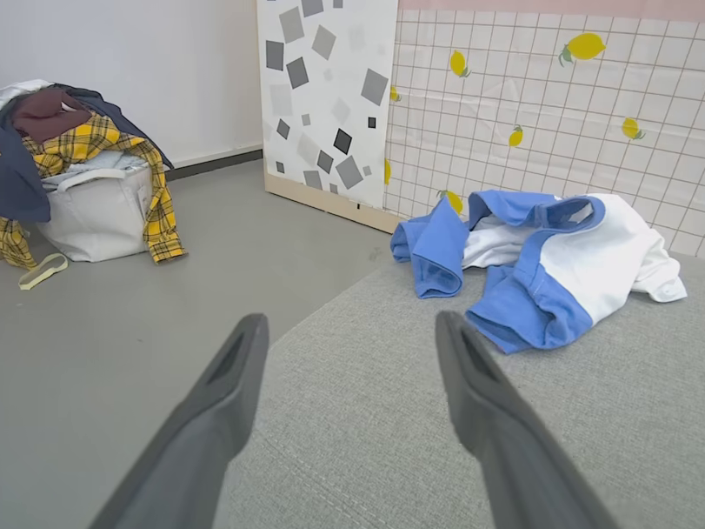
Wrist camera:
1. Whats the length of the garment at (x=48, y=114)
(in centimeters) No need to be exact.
15 cm.
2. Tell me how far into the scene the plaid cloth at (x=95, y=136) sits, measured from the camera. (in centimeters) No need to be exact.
102 cm.
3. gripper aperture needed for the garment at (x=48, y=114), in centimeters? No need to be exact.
11 cm.
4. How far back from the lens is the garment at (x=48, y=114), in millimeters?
970 mm.
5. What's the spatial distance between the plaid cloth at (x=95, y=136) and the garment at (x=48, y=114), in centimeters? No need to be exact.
11 cm.
